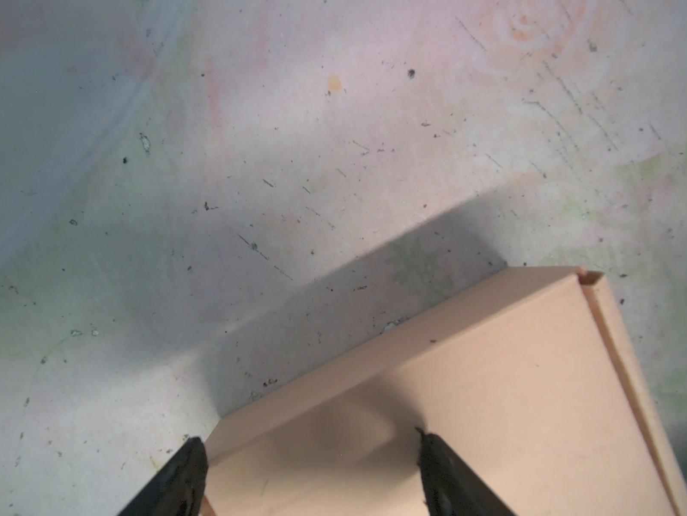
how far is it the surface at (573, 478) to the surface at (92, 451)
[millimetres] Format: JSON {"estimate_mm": 203}
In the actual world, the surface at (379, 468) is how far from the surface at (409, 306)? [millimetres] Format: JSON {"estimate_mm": 62}
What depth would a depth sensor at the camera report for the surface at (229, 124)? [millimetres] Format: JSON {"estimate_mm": 123}
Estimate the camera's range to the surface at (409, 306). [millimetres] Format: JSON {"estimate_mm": 134}
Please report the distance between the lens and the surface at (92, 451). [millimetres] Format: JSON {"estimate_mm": 125}
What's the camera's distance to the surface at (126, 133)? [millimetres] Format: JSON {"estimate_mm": 118}
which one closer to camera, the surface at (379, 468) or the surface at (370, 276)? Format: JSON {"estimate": "surface at (379, 468)"}
